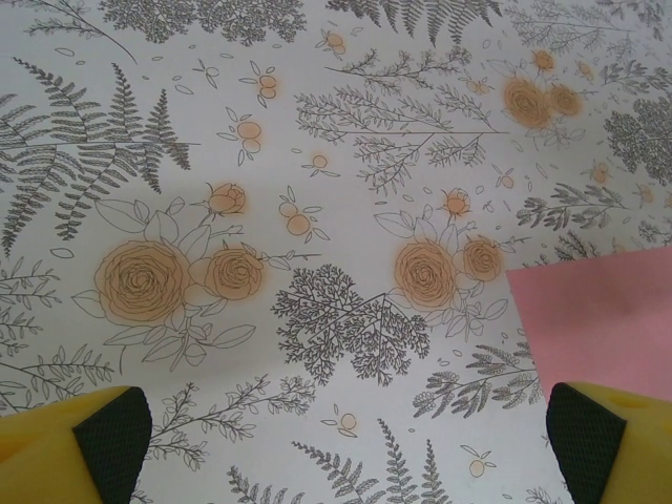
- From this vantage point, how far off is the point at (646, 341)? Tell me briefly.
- Around 10.7 in.
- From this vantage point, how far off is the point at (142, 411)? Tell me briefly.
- Around 3.6 in.
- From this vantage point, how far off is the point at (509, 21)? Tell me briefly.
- Around 13.3 in.
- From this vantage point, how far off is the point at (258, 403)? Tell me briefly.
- Around 7.4 in.
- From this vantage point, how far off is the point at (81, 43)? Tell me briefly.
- Around 8.4 in.
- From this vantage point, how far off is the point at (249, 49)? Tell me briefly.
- Around 9.7 in.
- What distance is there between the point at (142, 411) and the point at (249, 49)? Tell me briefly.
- 8.7 in or so.
